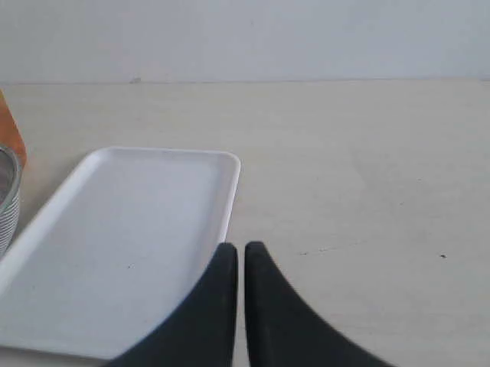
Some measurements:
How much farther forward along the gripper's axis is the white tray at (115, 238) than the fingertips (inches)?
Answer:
roughly 9 inches
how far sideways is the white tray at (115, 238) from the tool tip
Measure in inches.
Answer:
5 inches to the left
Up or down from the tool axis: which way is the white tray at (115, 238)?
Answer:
down
